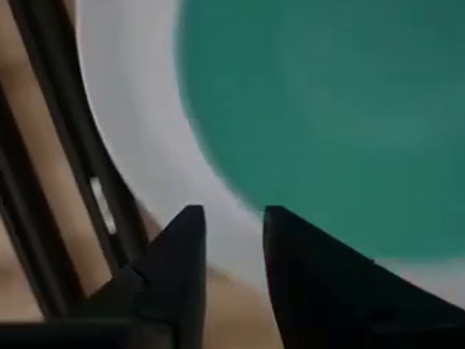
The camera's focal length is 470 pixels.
The bowl at (409, 47) is positioned to the gripper's right.
To be in line with the black rail at (65, 104), the fingertips should slide 8 centimetres left.
The photo places the bowl at (409, 47) at a depth of 20 centimetres.
Along the tool axis, the black rail at (65, 104) sits beyond the tool tip by 14 centimetres.
